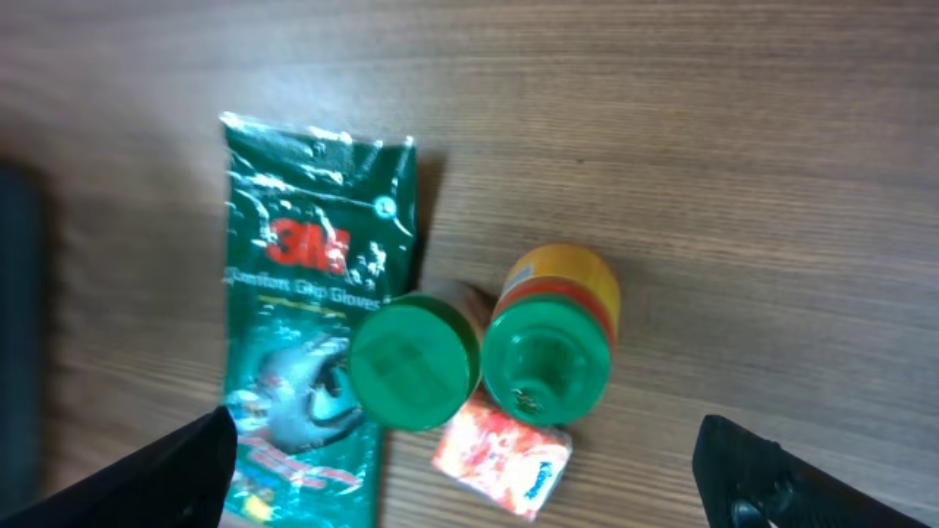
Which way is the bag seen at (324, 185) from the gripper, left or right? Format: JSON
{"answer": "left"}
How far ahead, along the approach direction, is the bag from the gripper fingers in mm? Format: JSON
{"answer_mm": 229}
